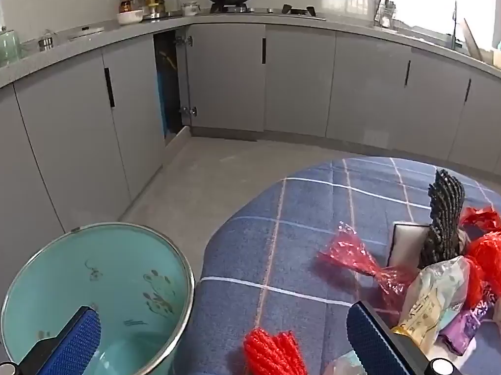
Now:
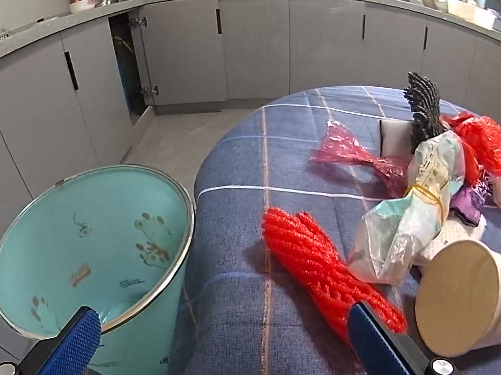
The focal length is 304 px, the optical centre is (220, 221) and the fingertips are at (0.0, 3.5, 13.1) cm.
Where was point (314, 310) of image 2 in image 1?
out of view
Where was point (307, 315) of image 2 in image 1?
out of view
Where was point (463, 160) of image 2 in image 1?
[467, 287]
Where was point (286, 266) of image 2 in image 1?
out of view
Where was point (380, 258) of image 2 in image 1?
out of view
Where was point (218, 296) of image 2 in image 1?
out of view
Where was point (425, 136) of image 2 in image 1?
[434, 257]
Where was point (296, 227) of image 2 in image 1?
[272, 355]
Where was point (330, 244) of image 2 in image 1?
[302, 371]
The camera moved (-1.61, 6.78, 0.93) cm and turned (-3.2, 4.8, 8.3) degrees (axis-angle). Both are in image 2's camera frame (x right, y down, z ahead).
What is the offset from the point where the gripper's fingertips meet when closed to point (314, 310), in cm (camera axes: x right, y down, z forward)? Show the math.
Match in image 1: out of view, so can't triangulate
Depth by eye ~ 17.1 cm
Right of the camera ~ 5.7 cm
Down from the camera ~ 5.3 cm
Offset = (right, down, depth) - fingertips = (5.7, 5.3, 17.1) - (0.0, 3.5, 13.1) = (5.7, 1.8, 4.0) cm
Between the fingers? no
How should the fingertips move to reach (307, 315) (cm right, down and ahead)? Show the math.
Match in image 1: out of view, so can't triangulate
Depth by eye ~ 17.0 cm
Right of the camera ~ 5.2 cm
Down from the camera ~ 5.6 cm
Offset = (right, down, depth) - fingertips = (5.2, 5.6, 17.0) - (0.0, 3.5, 13.1) = (5.2, 2.1, 3.9) cm
Between the fingers? no
